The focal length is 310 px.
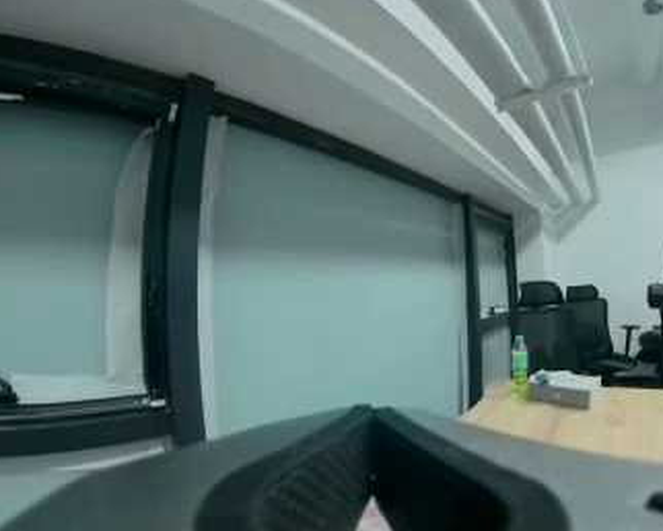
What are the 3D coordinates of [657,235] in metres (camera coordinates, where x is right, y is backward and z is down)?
(3.398, -2.209, -0.288)

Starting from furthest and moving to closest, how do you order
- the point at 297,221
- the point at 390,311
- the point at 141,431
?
the point at 390,311, the point at 297,221, the point at 141,431

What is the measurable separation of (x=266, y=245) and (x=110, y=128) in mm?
565

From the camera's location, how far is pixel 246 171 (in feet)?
3.208

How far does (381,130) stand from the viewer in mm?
1097

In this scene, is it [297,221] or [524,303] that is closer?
[297,221]

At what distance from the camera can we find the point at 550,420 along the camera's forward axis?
781mm

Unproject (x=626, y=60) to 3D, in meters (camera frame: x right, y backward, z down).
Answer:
(2.949, -1.941, -2.121)

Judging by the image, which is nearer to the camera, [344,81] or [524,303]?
[344,81]

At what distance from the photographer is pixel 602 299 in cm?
235.1

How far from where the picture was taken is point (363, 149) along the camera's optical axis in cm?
125.4

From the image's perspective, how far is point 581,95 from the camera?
9.166ft

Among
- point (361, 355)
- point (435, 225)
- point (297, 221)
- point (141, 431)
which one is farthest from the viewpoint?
point (435, 225)

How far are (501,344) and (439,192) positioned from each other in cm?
136.5

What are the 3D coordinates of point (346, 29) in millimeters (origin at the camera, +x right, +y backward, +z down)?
(28, -821, -730)

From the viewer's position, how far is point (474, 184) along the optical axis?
5.499 feet

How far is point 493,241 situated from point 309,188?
179.4 cm

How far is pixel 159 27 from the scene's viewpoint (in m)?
0.566

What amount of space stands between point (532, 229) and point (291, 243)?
2266 millimetres

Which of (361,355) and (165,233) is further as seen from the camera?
(361,355)

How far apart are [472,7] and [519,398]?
53.82 inches

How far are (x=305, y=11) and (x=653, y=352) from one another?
11.137 ft

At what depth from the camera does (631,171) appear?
241.5 cm
